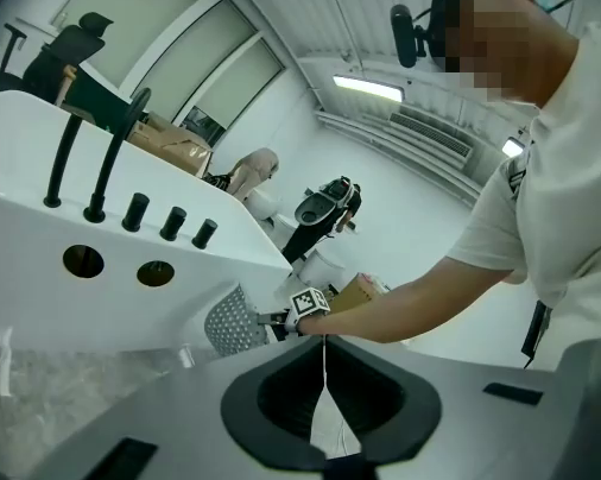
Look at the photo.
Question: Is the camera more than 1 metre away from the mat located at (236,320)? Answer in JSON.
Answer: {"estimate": false}

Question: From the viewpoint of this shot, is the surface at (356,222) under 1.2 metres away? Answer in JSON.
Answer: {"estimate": false}

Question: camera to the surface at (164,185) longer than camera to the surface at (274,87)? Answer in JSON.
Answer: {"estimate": false}

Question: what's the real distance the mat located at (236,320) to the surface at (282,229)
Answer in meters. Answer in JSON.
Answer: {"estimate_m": 2.4}

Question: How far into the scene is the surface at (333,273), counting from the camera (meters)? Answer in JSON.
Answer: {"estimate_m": 2.5}

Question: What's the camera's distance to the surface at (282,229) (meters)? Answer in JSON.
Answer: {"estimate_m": 2.9}

